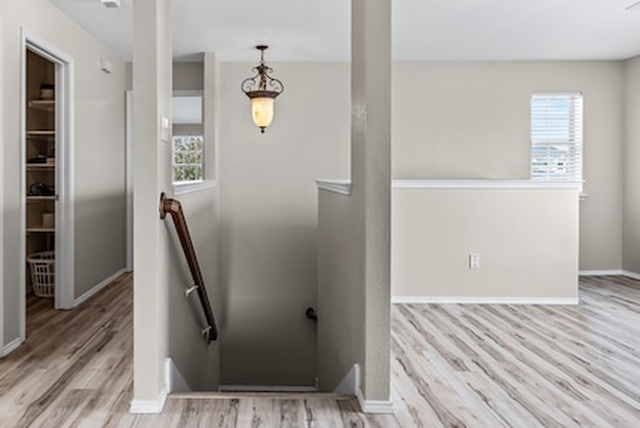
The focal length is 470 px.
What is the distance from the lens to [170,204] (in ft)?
7.31

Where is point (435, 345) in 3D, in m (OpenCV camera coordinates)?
(0.75, 0.86, 3.30)

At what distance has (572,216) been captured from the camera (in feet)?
14.7

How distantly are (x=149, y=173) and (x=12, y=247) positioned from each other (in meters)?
1.34

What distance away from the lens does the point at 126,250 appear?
5.01 m

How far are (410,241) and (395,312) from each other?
2.28 ft

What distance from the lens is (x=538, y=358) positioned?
3110 mm

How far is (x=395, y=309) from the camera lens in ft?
13.6

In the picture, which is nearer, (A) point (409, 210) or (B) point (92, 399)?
(B) point (92, 399)

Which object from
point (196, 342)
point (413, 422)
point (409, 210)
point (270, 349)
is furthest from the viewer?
point (270, 349)

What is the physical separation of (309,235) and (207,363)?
2.00 m

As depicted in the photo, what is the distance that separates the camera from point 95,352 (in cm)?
282

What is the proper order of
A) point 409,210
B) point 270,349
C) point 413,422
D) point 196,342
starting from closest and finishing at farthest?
point 413,422
point 196,342
point 409,210
point 270,349

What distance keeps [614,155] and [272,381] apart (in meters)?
4.51

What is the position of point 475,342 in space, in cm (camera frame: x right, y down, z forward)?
(103, 86, 338)

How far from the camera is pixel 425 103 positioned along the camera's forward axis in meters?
5.37

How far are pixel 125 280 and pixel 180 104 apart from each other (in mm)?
2149

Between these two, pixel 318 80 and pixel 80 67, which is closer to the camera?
pixel 80 67

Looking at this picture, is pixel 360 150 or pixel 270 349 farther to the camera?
pixel 270 349

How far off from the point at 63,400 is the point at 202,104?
3.60 metres

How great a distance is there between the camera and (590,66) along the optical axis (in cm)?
547

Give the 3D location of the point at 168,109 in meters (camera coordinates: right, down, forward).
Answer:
(-0.80, -0.55, 2.37)

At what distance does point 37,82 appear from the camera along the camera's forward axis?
434 cm
